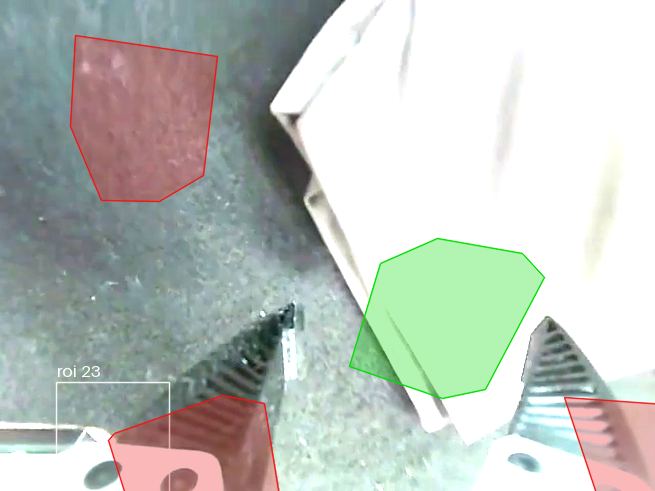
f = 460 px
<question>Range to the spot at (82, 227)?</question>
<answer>5.1 inches</answer>
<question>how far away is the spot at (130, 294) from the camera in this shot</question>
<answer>5.4 inches</answer>
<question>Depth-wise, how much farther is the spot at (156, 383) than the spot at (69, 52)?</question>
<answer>1.5 inches</answer>
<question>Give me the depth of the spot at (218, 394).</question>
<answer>3.7 inches</answer>
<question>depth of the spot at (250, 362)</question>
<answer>4.1 inches</answer>
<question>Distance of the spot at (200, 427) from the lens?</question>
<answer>3.3 inches</answer>
